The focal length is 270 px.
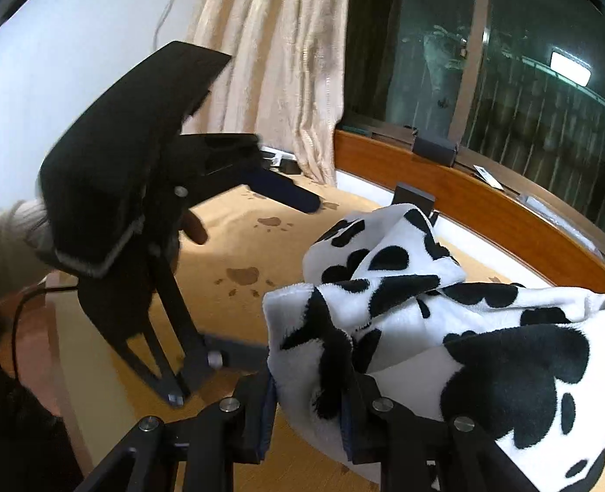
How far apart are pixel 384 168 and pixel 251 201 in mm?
350

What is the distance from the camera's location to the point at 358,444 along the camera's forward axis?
60mm

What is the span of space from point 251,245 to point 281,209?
6.83 inches

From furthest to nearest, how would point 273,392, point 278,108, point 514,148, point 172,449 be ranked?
point 514,148 > point 278,108 > point 273,392 > point 172,449

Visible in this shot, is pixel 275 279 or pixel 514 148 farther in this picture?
pixel 514 148

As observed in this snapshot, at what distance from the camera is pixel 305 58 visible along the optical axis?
648 mm

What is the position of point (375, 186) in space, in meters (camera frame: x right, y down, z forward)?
(0.192, -0.161, 0.686)

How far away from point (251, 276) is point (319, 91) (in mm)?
642

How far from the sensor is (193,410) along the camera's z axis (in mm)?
166

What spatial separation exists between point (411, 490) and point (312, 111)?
836mm

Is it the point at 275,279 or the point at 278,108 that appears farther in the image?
the point at 278,108

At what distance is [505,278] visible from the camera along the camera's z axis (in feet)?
1.546

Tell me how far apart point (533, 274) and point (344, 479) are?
0.579m

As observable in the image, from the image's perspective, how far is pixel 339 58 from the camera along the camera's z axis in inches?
25.84

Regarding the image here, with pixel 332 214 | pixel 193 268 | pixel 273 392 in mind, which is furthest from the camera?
pixel 332 214

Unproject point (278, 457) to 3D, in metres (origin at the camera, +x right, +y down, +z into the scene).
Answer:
(-0.018, 0.146, 0.145)

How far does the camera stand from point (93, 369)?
171 millimetres

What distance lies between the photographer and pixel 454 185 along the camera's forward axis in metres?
0.538

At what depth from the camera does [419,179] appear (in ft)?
1.961

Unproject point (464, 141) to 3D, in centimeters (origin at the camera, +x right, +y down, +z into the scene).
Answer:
(42.6, -29.4, 58.6)

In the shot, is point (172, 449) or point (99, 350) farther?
point (99, 350)

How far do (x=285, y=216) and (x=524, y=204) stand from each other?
532mm

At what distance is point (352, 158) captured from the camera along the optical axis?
0.718m
